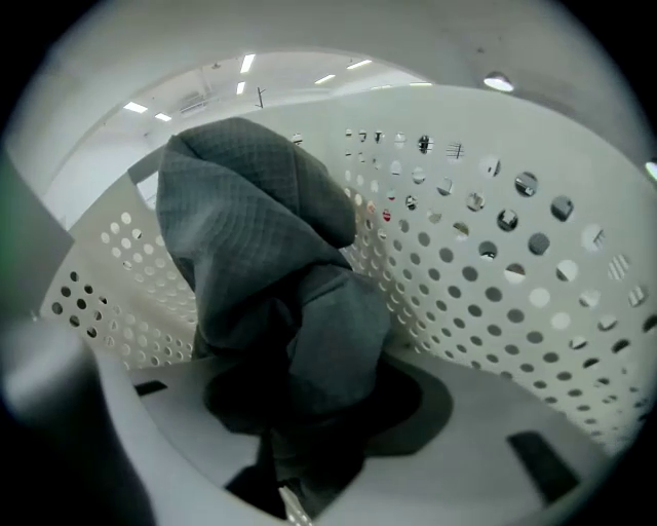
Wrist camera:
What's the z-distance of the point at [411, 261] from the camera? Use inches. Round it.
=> 4 inches, roughly.
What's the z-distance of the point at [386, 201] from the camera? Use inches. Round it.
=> 4 inches, roughly.
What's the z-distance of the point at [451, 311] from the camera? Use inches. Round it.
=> 3 inches, roughly.
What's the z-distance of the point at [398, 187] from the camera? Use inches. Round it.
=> 3 inches, roughly.
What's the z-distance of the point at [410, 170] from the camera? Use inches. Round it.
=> 3 inches, roughly.
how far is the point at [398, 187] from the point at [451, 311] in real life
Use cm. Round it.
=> Just about 8 centimeters.
